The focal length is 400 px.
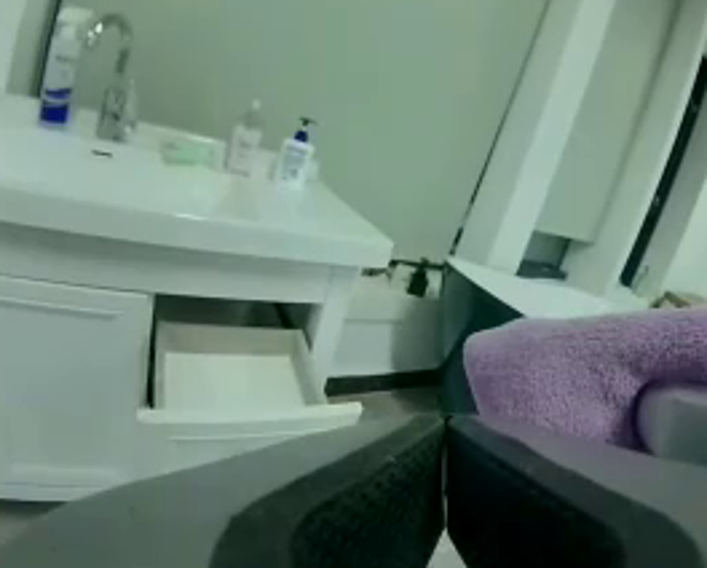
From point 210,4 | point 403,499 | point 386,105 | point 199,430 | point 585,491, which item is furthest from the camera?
point 386,105

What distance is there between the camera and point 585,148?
172.4cm

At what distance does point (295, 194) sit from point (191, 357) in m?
0.40

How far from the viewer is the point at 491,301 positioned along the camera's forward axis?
1031 mm

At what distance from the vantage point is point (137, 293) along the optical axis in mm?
602

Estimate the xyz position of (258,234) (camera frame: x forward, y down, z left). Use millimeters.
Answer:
(591, -70, 139)

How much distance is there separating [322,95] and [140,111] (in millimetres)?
535

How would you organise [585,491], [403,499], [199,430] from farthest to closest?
[199,430] > [403,499] > [585,491]

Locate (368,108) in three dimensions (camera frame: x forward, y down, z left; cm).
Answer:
(126.6, -58.0, -3.5)

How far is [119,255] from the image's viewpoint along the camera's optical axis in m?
0.56

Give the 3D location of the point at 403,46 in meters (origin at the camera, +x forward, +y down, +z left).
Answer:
(1.189, -0.783, -0.141)

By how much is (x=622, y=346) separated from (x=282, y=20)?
4.055 ft

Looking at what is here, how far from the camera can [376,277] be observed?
150.8 cm

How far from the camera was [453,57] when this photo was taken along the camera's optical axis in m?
1.27

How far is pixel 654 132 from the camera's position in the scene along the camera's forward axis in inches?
68.35

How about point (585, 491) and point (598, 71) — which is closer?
point (585, 491)

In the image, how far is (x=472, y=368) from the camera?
0.14 m

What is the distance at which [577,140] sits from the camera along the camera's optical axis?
1.68 meters

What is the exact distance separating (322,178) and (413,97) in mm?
428

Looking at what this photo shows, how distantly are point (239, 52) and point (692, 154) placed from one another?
2939 millimetres

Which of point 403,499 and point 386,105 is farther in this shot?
point 386,105

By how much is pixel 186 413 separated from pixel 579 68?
1.67 meters
